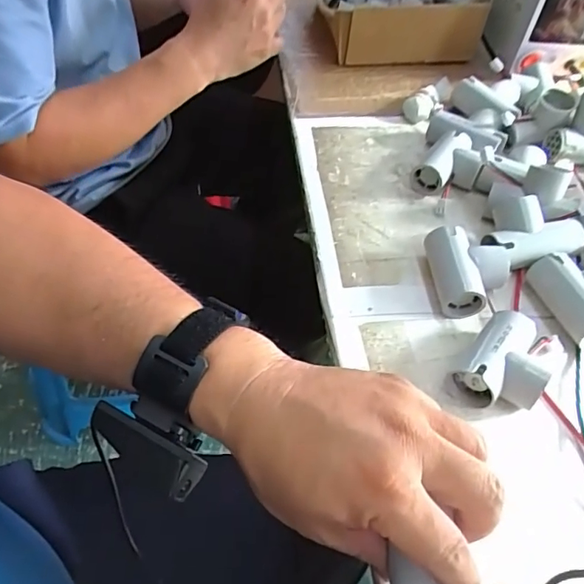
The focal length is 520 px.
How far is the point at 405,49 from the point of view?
699 millimetres

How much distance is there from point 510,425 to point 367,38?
1.679 ft

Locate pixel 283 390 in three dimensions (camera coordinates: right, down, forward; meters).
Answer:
(-0.005, 0.050, 0.260)

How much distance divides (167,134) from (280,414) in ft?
2.116

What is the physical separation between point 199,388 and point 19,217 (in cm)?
14.3

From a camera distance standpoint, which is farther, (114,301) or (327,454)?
(114,301)

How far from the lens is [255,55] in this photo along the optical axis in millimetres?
606

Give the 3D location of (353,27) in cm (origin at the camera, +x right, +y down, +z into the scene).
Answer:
(7.2, -31.7, 65.0)

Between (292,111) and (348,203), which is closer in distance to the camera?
(348,203)

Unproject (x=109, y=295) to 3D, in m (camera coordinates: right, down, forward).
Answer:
(-0.099, 0.002, 0.275)

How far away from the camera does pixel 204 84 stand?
22.69 inches

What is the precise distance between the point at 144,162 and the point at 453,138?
0.421 m

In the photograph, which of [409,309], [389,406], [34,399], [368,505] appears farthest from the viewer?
[34,399]

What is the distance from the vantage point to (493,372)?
360 mm

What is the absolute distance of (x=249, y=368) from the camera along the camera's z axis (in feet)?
0.876

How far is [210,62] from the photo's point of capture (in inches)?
22.77

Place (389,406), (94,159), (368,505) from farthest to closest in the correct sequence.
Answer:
(94,159) > (389,406) > (368,505)

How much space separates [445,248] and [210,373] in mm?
251

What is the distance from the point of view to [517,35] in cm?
65.1

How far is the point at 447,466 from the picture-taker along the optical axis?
0.781 ft

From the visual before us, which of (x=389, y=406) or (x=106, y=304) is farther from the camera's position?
(x=106, y=304)

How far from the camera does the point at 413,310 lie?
0.428 m

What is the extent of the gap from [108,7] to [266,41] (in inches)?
7.85
